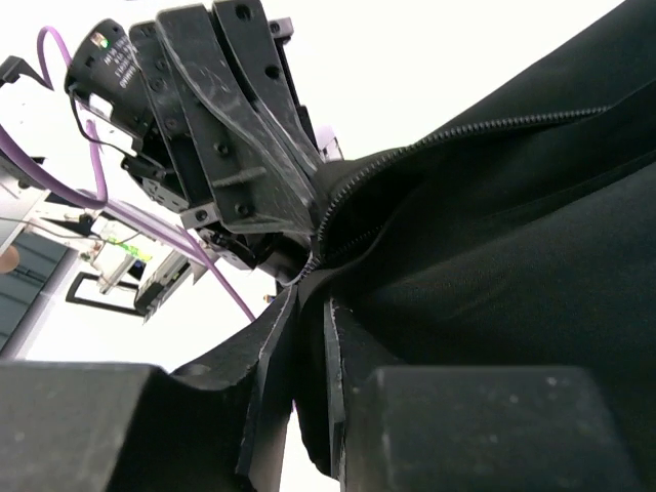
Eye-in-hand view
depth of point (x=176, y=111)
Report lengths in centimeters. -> approximately 18.9 centimeters
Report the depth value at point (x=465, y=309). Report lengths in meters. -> approximately 0.168 meters
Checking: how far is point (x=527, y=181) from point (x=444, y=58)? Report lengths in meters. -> approximately 0.412 meters
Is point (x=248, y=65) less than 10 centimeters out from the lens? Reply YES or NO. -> NO
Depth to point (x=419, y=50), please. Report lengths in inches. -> approximately 22.9 inches
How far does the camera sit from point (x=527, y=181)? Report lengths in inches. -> approximately 6.7 inches
